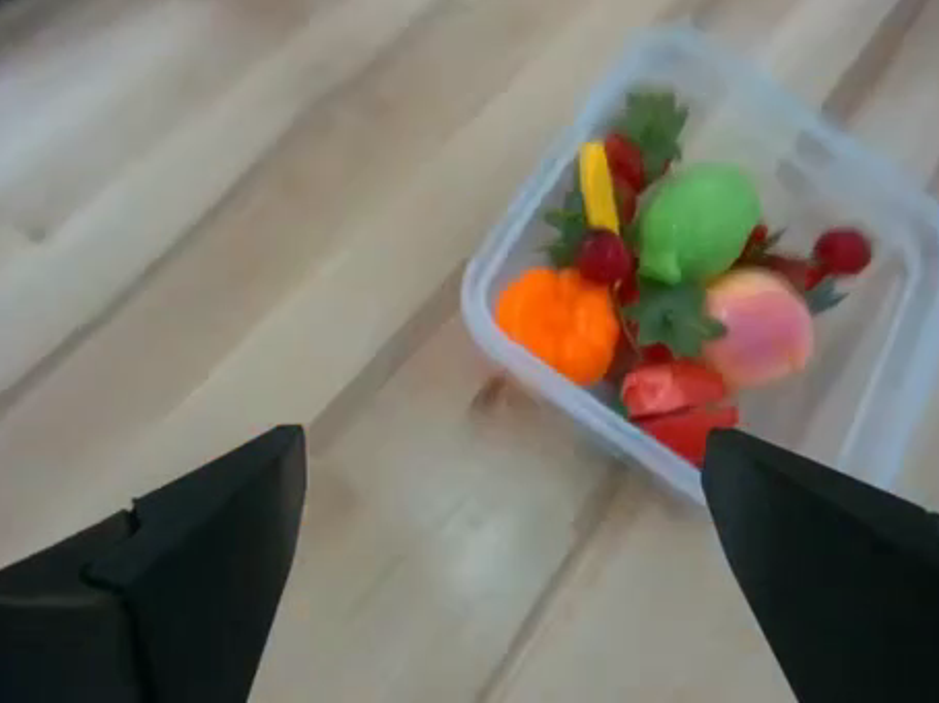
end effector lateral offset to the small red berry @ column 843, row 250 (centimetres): right 16.4
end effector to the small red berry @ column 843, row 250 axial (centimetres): 19.3
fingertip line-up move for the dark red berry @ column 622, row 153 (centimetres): right 6.4; up 3.2
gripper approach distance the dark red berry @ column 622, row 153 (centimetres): 20.0
